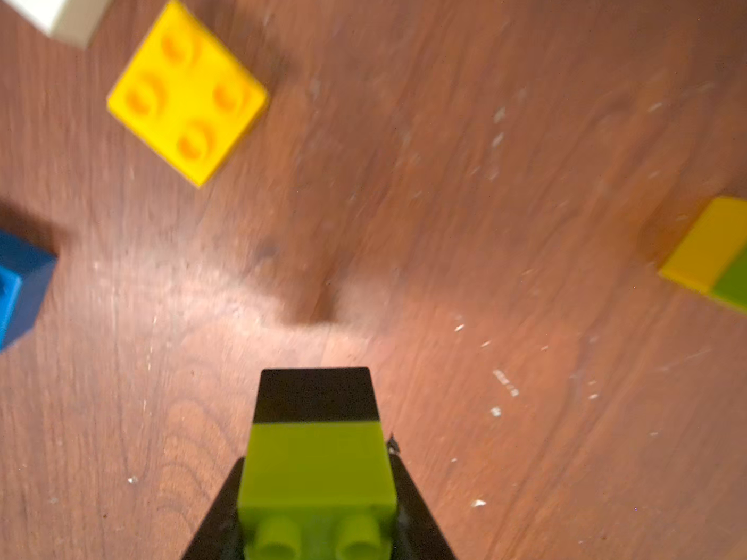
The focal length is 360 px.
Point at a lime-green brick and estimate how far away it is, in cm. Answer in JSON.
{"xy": [316, 503], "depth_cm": 6.7}
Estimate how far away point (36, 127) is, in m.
0.112
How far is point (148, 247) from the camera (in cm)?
12.8
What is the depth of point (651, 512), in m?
0.199
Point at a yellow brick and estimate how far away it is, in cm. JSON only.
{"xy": [188, 100], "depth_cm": 9.6}
